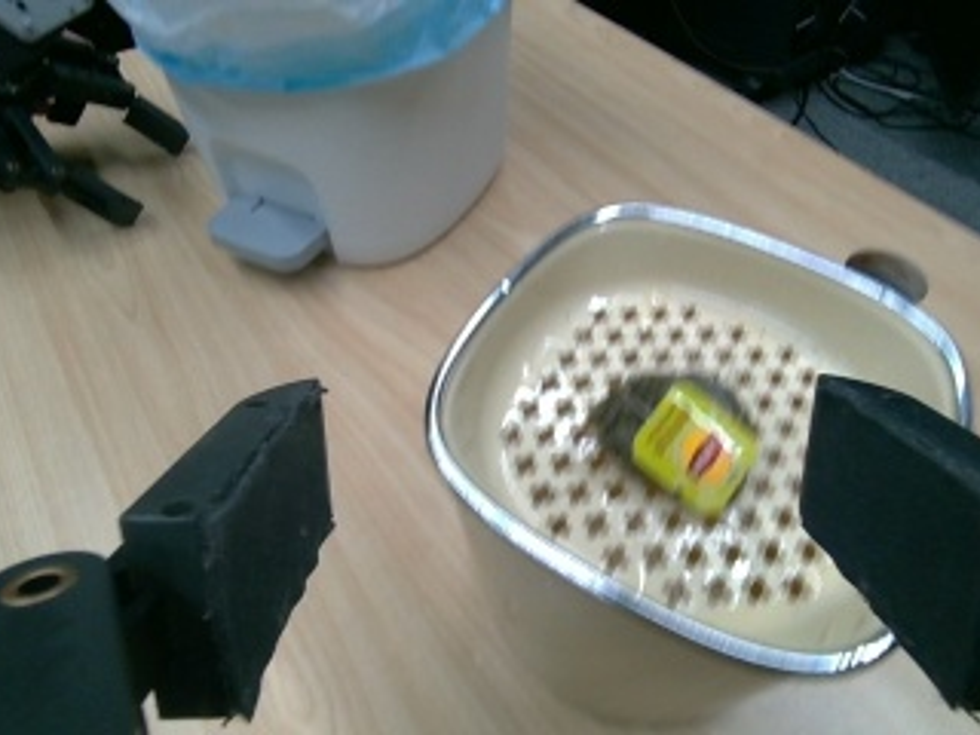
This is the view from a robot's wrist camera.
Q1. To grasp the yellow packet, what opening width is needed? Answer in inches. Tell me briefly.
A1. Something like 1.3 in.

